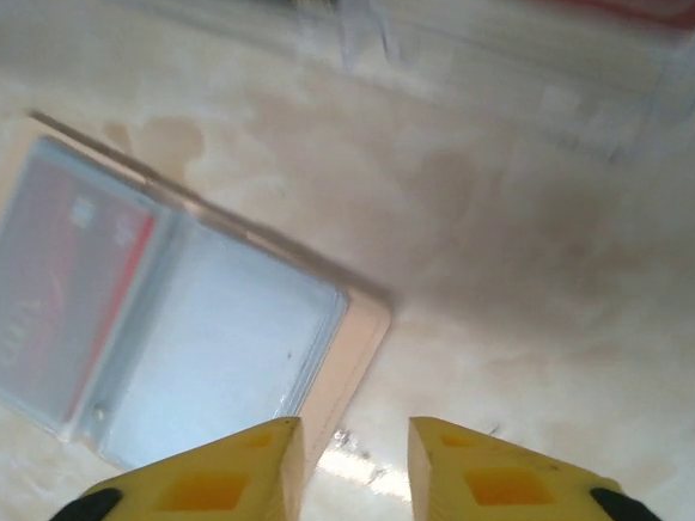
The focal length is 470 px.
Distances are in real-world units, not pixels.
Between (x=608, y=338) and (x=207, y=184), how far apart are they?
14.8cm

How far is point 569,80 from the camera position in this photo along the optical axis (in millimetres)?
151

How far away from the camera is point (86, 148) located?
178 mm

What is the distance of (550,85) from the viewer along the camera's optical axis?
15.2 cm

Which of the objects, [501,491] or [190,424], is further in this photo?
[190,424]

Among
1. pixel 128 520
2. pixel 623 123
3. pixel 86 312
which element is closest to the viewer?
pixel 128 520

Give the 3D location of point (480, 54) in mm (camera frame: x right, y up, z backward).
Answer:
(44, 68, -154)

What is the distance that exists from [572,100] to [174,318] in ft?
0.50

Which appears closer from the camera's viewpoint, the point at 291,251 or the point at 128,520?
the point at 128,520

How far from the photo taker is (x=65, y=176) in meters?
0.17

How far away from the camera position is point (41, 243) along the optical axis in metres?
0.17

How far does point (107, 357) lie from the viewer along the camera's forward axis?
0.565 ft

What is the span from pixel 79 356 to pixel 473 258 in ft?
0.48

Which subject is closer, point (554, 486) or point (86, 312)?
point (554, 486)

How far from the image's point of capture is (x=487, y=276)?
0.16 metres

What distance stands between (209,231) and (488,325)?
101 millimetres

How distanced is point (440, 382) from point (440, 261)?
0.04 metres

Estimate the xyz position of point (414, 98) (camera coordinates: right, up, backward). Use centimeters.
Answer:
(2.3, 5.5, -15.9)

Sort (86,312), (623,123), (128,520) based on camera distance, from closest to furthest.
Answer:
(128,520), (623,123), (86,312)

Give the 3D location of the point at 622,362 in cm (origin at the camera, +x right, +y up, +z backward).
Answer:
(9.1, -3.4, -15.2)

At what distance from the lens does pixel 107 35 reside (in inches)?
6.88

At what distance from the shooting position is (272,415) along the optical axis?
6.47 inches

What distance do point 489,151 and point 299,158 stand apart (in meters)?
0.07
